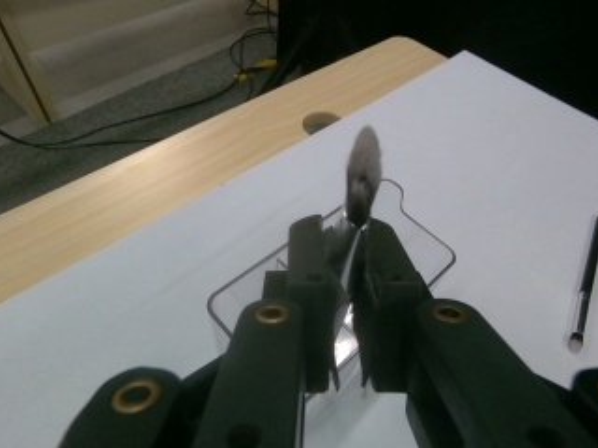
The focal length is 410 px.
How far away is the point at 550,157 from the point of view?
0.42 meters

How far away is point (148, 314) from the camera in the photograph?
0.908ft

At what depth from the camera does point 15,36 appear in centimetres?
112.2

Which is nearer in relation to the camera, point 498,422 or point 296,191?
point 498,422

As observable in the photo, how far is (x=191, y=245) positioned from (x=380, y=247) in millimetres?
245

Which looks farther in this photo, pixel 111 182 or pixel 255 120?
pixel 255 120

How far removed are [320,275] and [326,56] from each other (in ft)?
5.04

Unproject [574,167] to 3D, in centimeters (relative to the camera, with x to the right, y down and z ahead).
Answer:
(28.4, -5.9, 41.4)

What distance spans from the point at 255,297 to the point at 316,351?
12.0 centimetres

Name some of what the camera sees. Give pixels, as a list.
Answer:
- makeup brush [361,176]

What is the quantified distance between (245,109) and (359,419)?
339 mm

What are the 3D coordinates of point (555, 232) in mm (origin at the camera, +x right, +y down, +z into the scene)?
(229, 8, 358)

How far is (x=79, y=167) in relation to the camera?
1.28 metres

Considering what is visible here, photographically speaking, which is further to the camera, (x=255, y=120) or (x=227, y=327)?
(x=255, y=120)

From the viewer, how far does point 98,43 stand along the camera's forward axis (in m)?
1.46

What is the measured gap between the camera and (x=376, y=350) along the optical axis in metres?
0.08

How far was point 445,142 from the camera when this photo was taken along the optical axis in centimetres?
42.0

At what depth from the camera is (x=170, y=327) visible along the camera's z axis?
272 millimetres
